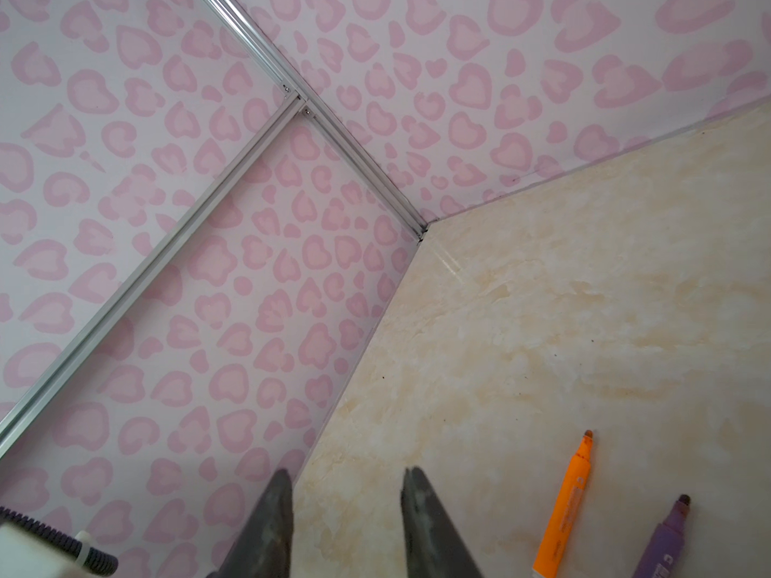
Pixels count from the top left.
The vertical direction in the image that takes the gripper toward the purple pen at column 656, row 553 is down.
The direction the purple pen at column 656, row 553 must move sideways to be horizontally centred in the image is left.
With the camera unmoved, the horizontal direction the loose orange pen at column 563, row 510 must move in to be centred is left.
